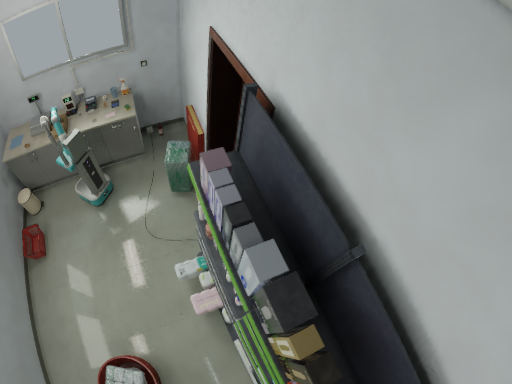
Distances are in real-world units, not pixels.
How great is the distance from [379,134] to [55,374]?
3.774 metres

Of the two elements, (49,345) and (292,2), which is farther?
(49,345)

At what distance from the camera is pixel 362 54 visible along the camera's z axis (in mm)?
665

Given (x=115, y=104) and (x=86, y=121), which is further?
(x=115, y=104)

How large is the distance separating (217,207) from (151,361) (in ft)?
7.556

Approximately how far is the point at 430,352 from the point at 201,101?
2.814 meters

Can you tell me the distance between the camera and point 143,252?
114.94 inches

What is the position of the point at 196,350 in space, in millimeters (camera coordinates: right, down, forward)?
(-649, 1730, 2428)

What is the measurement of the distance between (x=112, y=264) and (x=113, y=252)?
0.514ft

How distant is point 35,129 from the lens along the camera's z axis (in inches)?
97.28

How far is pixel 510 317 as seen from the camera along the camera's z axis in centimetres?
38.1

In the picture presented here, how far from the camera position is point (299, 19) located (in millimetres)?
854

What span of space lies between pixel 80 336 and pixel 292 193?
9.770 feet

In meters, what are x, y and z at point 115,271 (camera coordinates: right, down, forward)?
(-1.695, 0.959, 2.727)

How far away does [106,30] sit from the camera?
2.298 meters

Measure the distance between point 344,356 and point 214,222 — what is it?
952 millimetres

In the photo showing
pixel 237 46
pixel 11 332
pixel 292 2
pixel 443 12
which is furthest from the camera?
pixel 11 332

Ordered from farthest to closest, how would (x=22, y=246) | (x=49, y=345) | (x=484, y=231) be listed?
1. (x=22, y=246)
2. (x=49, y=345)
3. (x=484, y=231)

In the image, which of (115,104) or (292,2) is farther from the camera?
(115,104)

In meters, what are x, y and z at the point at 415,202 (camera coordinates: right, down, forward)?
(0.463, 0.030, 0.658)

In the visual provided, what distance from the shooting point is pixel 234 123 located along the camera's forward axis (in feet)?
8.798

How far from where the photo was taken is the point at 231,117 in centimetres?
258.6

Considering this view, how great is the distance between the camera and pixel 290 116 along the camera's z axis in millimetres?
1161
